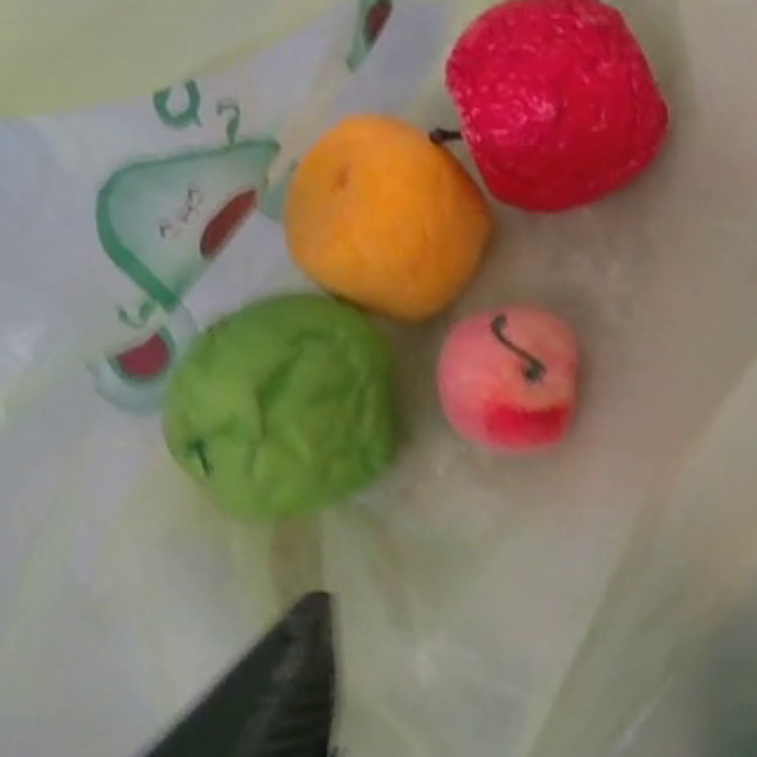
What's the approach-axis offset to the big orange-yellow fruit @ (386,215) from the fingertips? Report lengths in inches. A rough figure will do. 7 inches
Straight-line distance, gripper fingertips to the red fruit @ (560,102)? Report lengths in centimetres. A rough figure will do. 19 centimetres
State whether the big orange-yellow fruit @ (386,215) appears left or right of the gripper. left
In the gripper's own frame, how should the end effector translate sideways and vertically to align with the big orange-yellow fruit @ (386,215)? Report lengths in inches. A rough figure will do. left 1 inch, down 1 inch
